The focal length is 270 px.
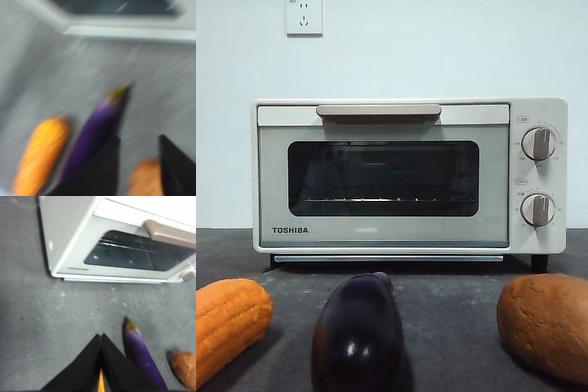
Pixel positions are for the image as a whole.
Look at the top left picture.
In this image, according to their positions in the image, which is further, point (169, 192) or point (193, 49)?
point (193, 49)

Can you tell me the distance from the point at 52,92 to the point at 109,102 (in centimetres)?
16.2

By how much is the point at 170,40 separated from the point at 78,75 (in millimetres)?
178

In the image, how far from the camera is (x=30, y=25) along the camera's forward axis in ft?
2.170

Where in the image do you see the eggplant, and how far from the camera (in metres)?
(93, 131), 0.387 metres

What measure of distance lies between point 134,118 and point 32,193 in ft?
0.619

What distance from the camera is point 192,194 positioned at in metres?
0.074

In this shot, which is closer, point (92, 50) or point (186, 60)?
point (186, 60)

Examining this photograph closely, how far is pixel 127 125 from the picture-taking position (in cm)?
39.9

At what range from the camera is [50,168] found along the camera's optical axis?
0.449m

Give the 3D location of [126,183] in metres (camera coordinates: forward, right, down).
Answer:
(0.370, 0.038, 0.112)

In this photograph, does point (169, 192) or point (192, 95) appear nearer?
point (169, 192)

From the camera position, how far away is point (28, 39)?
642mm

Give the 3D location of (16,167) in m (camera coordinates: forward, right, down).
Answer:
(0.510, -0.138, 0.118)

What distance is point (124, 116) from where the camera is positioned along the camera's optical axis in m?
0.409

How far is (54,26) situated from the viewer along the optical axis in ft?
1.977

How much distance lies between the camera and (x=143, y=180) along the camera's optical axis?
300 mm

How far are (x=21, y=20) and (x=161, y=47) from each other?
41.3cm
